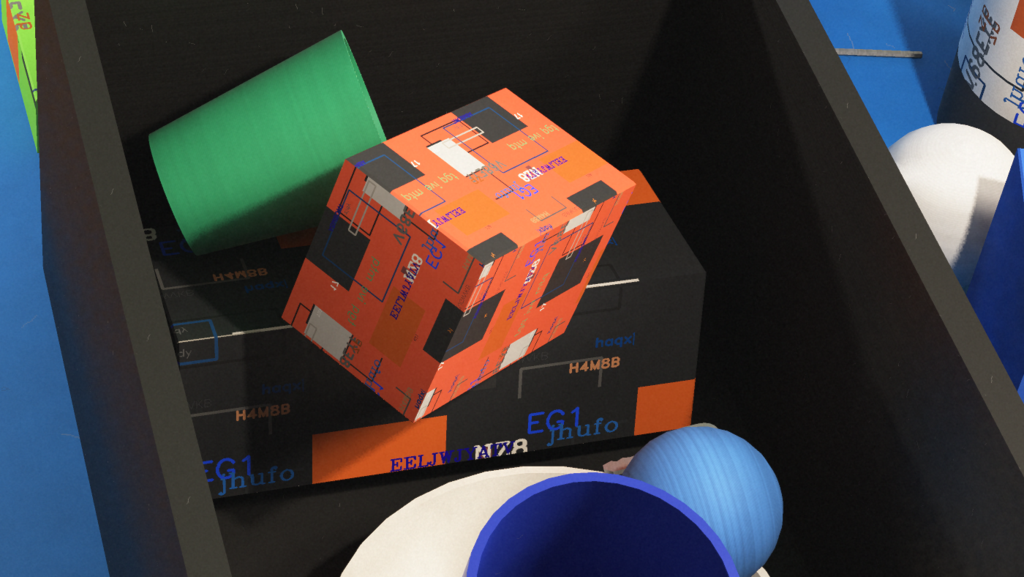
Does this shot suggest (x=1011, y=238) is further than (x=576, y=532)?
Yes

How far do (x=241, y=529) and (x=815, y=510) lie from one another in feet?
0.680

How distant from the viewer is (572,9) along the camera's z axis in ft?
3.160

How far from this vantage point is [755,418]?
97.1 centimetres

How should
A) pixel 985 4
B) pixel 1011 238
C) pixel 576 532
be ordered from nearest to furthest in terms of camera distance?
pixel 576 532 < pixel 1011 238 < pixel 985 4

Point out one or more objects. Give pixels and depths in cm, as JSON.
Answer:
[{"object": "box", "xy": [455, 250], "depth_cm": 80.6}]

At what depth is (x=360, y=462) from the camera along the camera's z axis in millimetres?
920

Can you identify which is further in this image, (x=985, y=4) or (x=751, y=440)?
(x=985, y=4)

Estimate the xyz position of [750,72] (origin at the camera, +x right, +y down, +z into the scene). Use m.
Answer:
(0.087, -0.078, 0.930)

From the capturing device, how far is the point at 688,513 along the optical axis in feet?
2.476

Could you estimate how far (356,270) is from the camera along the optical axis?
832 millimetres

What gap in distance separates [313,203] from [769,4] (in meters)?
0.176

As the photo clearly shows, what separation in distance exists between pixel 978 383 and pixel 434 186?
18.3 centimetres

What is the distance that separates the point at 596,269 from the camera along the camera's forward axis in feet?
3.008

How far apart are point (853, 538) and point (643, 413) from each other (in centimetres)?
9.8

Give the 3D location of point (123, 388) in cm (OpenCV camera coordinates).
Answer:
(-12.0, 3.1, 79.2)

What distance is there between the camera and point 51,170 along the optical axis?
0.921 m

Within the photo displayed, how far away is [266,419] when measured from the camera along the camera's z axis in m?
0.897
